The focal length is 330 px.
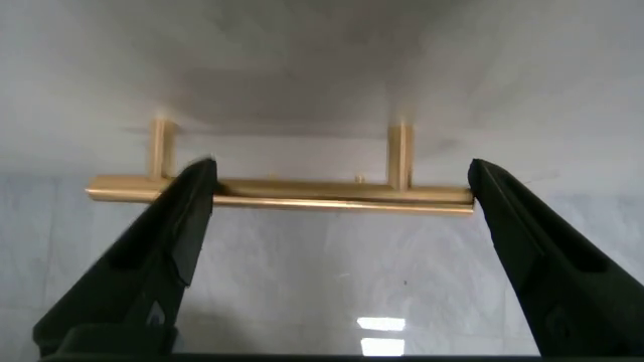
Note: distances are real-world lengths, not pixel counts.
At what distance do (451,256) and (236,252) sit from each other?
347 mm

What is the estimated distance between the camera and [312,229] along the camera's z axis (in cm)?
53.8

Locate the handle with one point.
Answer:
(301, 191)

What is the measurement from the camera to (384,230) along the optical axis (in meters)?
0.529

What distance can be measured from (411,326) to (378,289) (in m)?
0.076

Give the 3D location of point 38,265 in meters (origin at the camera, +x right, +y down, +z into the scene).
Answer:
(-0.496, 0.151, 0.583)

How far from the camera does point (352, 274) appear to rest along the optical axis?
0.527 m

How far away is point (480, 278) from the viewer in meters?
0.513

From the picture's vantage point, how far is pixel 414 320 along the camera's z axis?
51.6cm

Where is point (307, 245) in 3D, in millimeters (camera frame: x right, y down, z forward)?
(-18, 105, 537)

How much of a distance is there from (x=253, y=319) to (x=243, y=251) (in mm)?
110

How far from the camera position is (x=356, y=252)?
52.9 centimetres

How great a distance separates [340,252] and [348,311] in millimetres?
93

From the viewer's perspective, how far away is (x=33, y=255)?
58.6 centimetres

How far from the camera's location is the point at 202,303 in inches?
21.49
